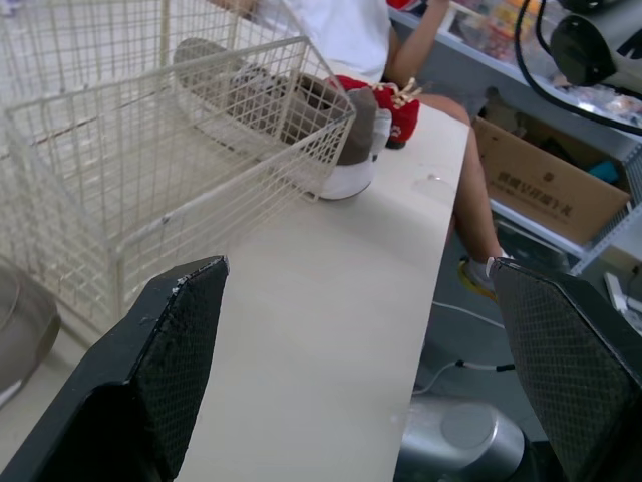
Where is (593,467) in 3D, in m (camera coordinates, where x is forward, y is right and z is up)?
(0.065, 0.045, -0.038)

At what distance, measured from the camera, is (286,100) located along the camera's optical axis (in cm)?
39.0

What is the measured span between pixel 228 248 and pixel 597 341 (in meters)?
0.316

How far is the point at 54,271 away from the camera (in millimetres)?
249

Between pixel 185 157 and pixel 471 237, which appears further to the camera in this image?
pixel 471 237

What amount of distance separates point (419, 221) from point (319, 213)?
0.131 metres

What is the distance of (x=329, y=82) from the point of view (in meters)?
0.383

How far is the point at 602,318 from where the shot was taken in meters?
0.066

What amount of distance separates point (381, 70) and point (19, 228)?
1068 millimetres

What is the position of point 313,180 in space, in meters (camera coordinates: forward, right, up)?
(0.419, -0.010, 0.059)

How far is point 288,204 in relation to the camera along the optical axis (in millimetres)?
422

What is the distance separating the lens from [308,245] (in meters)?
0.388

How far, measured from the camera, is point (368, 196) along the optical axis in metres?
0.482

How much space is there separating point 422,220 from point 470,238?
1.864 feet

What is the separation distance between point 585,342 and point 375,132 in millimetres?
465

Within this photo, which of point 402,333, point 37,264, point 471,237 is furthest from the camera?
point 471,237

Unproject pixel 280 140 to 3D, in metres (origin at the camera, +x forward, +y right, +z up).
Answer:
(0.426, -0.045, 0.103)

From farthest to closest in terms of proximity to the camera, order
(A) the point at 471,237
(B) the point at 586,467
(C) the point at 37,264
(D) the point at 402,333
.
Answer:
(A) the point at 471,237 > (D) the point at 402,333 > (C) the point at 37,264 > (B) the point at 586,467

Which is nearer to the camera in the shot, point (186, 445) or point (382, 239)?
point (186, 445)

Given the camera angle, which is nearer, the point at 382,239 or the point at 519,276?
the point at 519,276

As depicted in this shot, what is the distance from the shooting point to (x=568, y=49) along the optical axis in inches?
12.36

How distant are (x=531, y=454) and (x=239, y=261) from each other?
37.7 cm

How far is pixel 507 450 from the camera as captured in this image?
418mm
